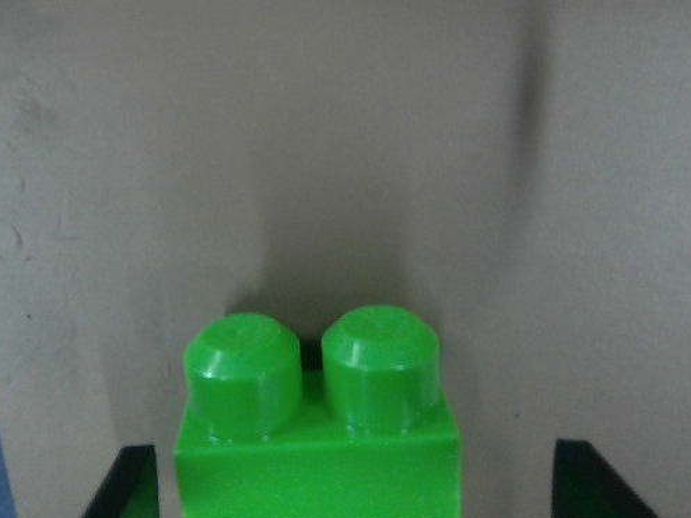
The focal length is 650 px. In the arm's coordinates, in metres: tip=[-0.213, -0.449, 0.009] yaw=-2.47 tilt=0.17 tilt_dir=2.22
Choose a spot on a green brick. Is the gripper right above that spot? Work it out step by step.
Green brick: at (318, 476)
Going straight down, the gripper lands at: (353, 462)
Gap right in the image ≈ -0.009 m
Gap up in the image ≈ 0.007 m (measured parallel to the ground, though from here the point appears below the landing spot)
Image right, in the arm's axes = (cos(yaw), sin(yaw)) = (cos(-2.47), sin(-2.47)) = (-0.783, -0.622)
Image up, in the arm's axes = (-sin(yaw), cos(yaw)) = (0.622, -0.783)
Move = gap right · image right + gap up · image up = -0.009 · (-0.783, -0.622) + 0.007 · (0.622, -0.783) = (0.011, 0.000) m
Target = tip + move = (-0.213, -0.449) + (0.011, 0.000) = (-0.202, -0.449) m
Distance to move = √(0.011² + 0.000²) = 0.011 m
Lined up (within 0.02 m)? 0.011 < 0.02, so yes
